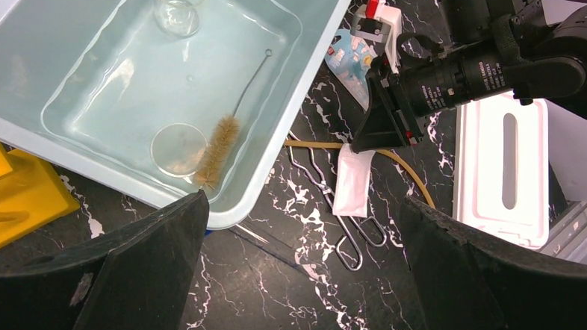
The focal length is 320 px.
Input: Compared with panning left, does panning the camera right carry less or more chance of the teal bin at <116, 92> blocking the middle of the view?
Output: less
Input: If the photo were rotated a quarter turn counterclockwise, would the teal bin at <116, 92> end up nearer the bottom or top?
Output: bottom
